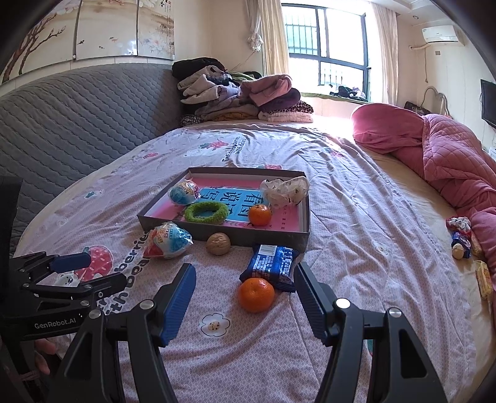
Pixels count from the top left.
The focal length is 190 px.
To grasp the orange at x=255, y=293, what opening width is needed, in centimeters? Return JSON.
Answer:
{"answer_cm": 3.9}
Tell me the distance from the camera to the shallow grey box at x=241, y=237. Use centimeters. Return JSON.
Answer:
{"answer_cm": 27.6}
